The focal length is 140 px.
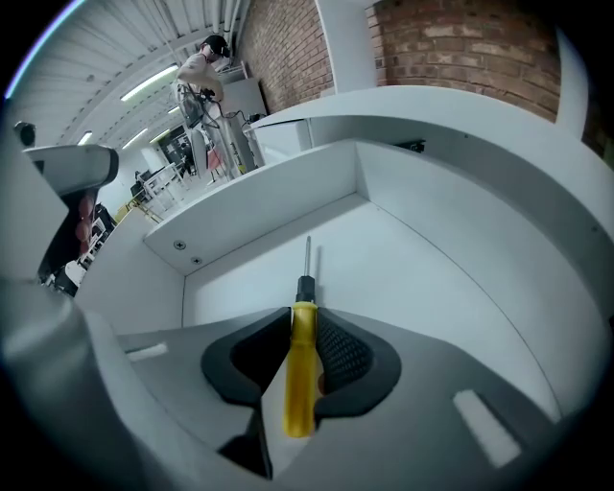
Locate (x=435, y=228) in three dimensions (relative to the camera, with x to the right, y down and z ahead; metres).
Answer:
(0.127, -0.013, 0.111)

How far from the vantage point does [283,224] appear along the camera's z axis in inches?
7.44

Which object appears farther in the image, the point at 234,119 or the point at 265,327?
the point at 234,119

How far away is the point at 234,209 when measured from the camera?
15.0cm

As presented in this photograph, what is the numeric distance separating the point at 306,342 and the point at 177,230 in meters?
0.175

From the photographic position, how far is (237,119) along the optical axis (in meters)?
0.872

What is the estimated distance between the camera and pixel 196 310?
0.136 m

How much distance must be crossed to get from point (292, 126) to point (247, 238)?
15.3 cm

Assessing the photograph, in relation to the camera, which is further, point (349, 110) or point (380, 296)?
point (380, 296)

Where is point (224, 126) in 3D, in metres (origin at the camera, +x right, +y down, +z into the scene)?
(-0.588, -0.869, 0.828)

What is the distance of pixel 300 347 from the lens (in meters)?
0.095

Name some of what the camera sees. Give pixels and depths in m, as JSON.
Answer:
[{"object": "screwdriver", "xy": [300, 370], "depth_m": 0.087}, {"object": "open white drawer", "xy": [413, 278], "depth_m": 0.109}]

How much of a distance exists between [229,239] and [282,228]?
6.8 centimetres

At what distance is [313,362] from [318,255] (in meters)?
0.098

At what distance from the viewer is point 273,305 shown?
12.6cm

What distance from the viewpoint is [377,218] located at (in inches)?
6.44

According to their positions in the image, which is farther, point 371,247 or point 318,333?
point 371,247

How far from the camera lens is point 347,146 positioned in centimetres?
15.7
